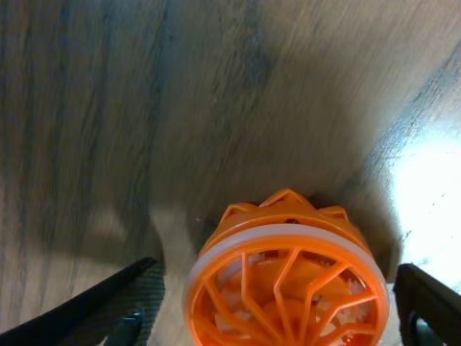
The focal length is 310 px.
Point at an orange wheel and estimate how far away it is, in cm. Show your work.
Location: (286, 287)
Edge pixels: (194, 266), (378, 268)
Size in pixels = sqrt((378 - 194)^2 + (268 - 266)^2) = 184 px
Physical size ≈ 4.4 cm
Depth = focal length * physical size / size in pixels = 310 * 4.4 / 184 = 7.4 cm
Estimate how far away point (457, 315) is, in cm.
6.4
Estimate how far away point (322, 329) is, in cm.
7.2
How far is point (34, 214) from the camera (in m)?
0.093
